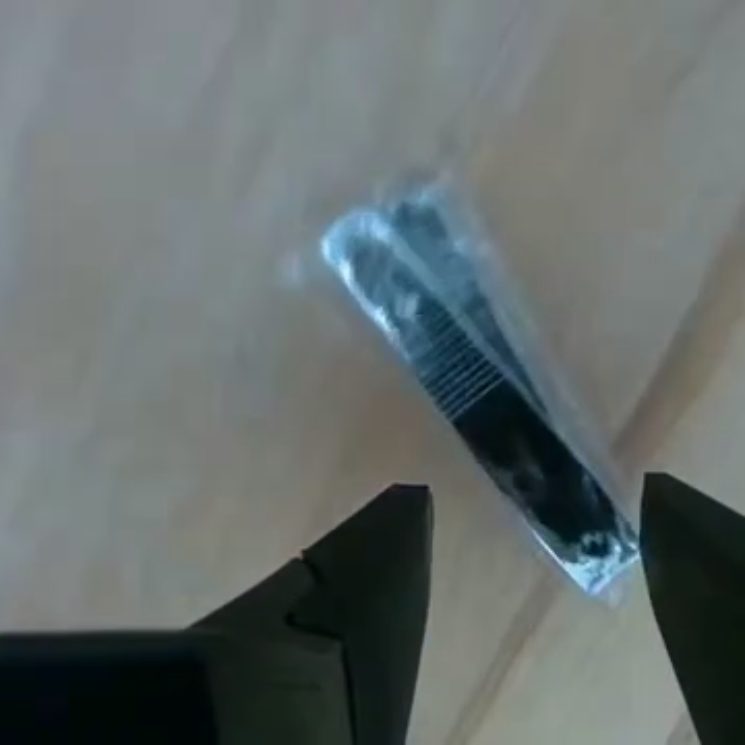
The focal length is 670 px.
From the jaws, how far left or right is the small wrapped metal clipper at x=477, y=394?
Left: 1 centimeter

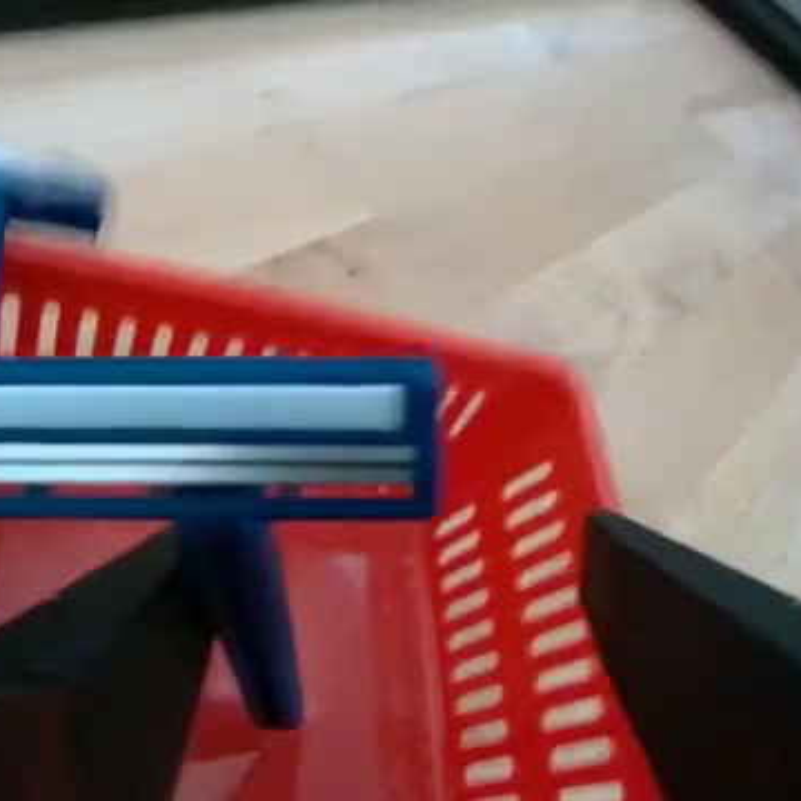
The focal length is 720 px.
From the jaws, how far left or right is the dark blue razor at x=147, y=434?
Left: 3 centimeters

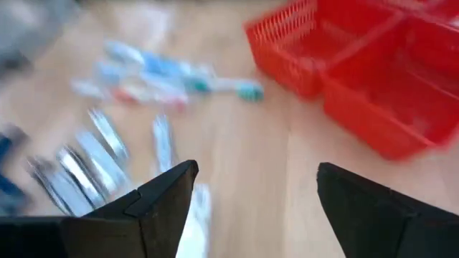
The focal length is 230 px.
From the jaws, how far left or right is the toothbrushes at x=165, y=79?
Left: 9 centimeters

